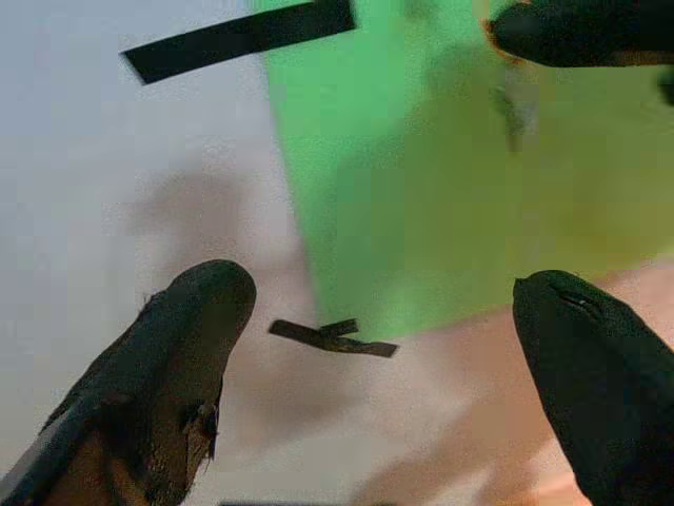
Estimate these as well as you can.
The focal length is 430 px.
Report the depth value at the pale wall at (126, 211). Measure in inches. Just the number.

9.7

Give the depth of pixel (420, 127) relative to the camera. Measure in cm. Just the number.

26.0

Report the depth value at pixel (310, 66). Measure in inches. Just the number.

9.0

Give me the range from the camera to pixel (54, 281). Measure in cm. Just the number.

26.1

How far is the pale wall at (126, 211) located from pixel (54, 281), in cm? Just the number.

6.7

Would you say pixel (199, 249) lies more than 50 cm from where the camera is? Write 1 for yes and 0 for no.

0

